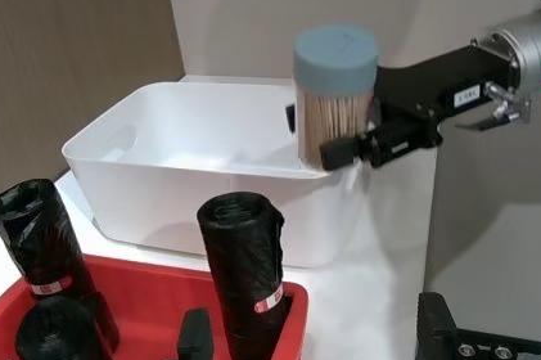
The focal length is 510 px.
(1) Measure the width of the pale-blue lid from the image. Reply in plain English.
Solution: Width-wise, the pale-blue lid comes in at 4.8 cm.
